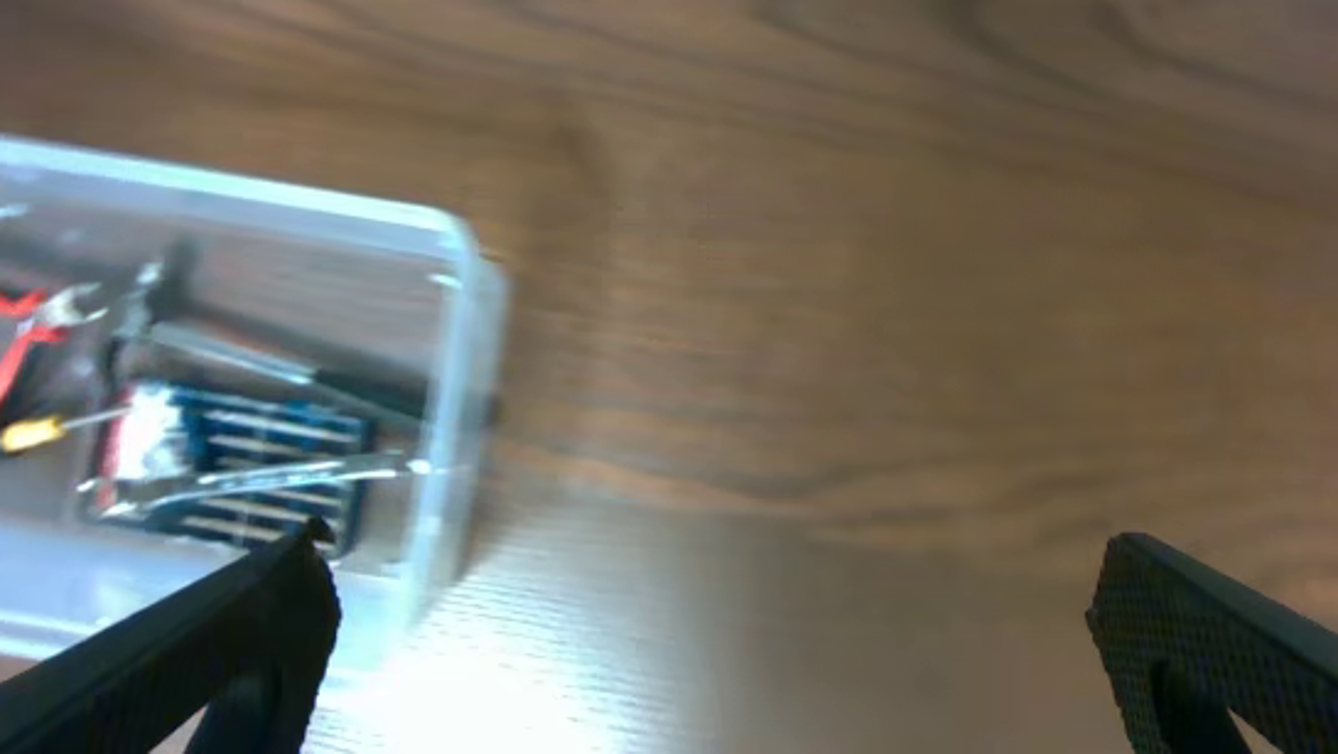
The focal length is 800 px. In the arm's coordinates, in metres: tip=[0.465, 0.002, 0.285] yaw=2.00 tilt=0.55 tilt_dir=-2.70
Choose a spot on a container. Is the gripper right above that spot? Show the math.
Container: at (347, 278)
Spot straight below the gripper: (714, 454)
Error right in the picture ≈ -0.185 m
Error up in the picture ≈ 0.085 m
Picture right, in the arm's axes = (cos(yaw), sin(yaw)) = (cos(2.00), sin(2.00)) = (-0.416, 0.909)
Picture up, in the arm's axes = (-sin(yaw), cos(yaw)) = (-0.909, -0.416)
Move = error right × picture right + error up × picture up = -0.185 × (-0.416, 0.909) + 0.085 × (-0.909, -0.416) = (0.000, -0.204) m
New position = tip + move = (0.465, 0.002) + (0.000, -0.204) = (0.465, -0.202) m
Distance to move = √(0.000² + (-0.204)²) = 0.204 m
Lined up (within 0.02 m)? 0.204 ≥ 0.02, so no
